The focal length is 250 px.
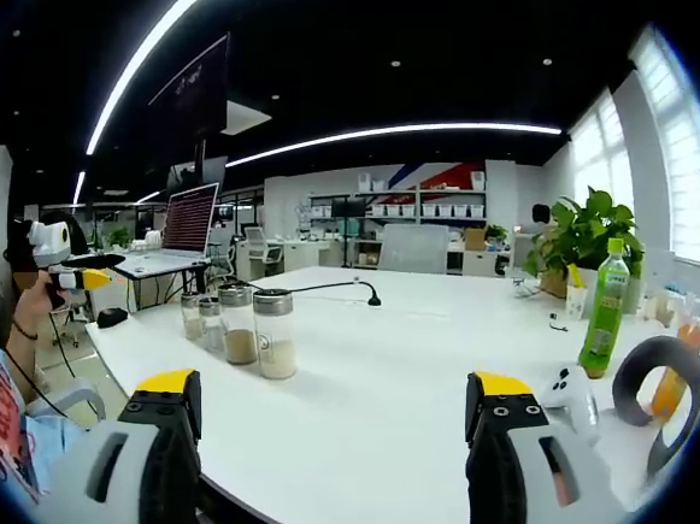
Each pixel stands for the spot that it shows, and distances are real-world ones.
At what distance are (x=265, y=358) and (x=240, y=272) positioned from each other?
4216 mm

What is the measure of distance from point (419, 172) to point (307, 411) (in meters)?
5.592

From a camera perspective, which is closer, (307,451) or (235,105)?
(307,451)

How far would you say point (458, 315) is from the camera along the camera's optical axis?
608 millimetres

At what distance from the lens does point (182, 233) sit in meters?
0.756

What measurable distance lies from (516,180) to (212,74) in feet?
18.335

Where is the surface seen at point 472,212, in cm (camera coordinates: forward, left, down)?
(468.7, -251.1, -99.6)

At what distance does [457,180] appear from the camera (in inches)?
191.47

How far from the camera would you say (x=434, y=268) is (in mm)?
1553

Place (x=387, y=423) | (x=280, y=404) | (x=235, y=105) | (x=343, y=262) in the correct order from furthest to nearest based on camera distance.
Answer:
1. (x=343, y=262)
2. (x=235, y=105)
3. (x=280, y=404)
4. (x=387, y=423)

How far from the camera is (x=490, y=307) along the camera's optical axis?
654 millimetres

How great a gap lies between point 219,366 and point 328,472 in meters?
0.252

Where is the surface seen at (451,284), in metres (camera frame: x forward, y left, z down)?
(0.966, -0.408, 0.092)

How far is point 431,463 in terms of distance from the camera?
17.4 centimetres

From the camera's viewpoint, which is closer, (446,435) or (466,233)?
(446,435)

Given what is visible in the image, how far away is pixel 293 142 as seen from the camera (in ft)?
13.426

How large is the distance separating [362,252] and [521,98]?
14.386 ft

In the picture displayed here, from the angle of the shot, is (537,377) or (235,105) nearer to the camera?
(537,377)

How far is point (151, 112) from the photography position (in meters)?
0.701

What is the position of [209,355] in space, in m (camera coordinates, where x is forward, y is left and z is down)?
(0.364, 0.238, 0.162)

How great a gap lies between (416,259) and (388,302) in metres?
0.963

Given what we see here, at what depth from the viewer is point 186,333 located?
418 millimetres

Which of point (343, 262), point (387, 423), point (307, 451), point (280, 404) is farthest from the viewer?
point (343, 262)
